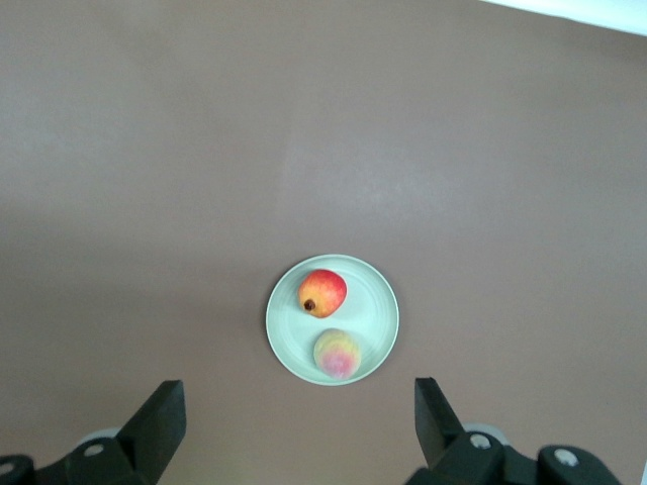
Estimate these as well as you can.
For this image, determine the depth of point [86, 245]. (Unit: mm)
662 mm

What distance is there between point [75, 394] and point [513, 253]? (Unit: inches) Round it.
32 in

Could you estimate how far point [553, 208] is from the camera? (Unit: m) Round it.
0.68 m

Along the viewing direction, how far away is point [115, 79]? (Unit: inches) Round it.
25 in

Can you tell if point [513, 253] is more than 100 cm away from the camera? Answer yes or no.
no

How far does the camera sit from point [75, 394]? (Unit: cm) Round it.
68 cm

